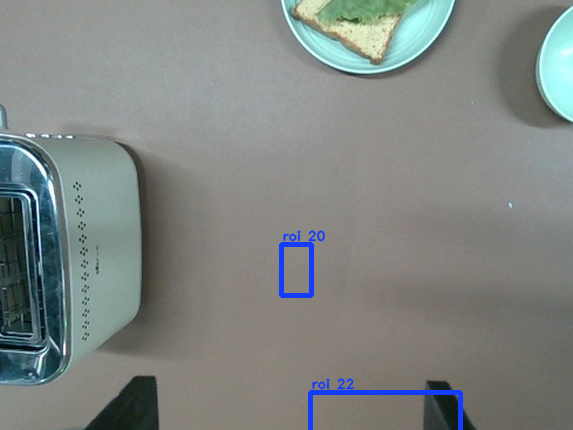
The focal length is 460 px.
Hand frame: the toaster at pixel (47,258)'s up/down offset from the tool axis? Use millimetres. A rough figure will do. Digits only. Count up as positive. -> 15
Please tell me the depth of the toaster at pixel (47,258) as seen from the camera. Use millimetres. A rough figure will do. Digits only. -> 432
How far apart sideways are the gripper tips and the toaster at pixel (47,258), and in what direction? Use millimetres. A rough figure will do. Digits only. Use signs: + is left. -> 251
